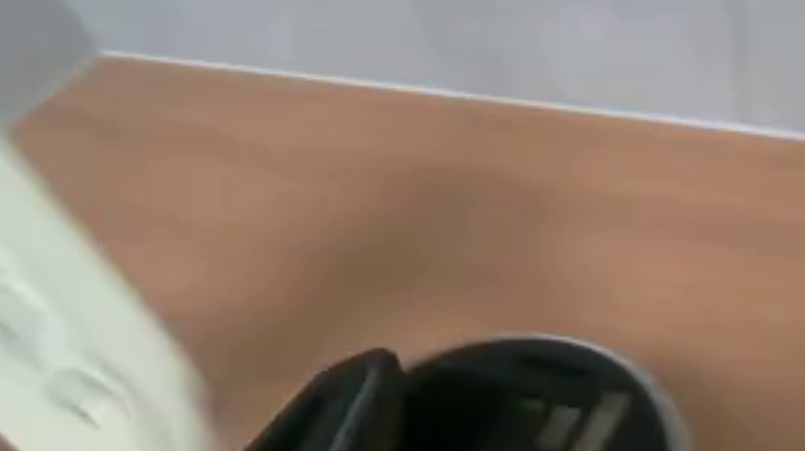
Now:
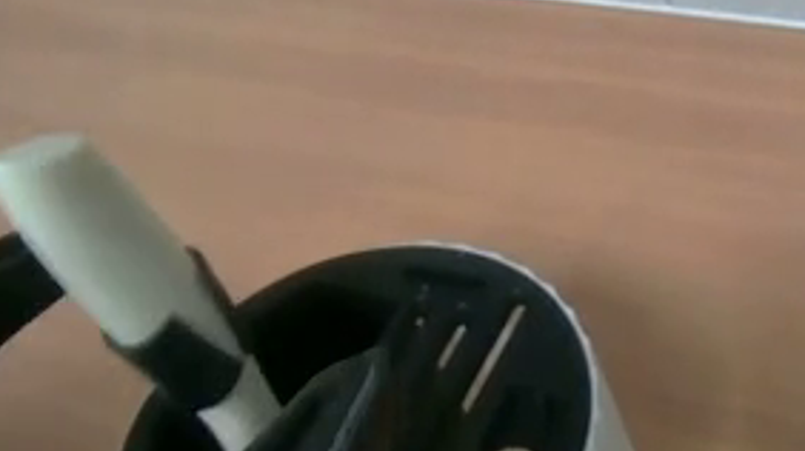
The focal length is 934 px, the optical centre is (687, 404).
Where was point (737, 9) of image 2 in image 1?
out of view
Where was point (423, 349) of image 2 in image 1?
[530, 428]
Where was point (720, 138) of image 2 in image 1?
[789, 246]
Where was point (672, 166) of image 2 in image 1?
[743, 271]
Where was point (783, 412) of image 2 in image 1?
out of view
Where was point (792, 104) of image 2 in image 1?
out of view
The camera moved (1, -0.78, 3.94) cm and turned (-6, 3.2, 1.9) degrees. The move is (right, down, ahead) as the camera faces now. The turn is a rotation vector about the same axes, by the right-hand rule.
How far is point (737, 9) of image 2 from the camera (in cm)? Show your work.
Same point in image 1: out of view, so can't triangulate
Estimated depth ≈ 67.4 cm
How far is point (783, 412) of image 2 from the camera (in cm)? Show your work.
Same point in image 1: out of view, so can't triangulate
Estimated depth ≈ 51.6 cm
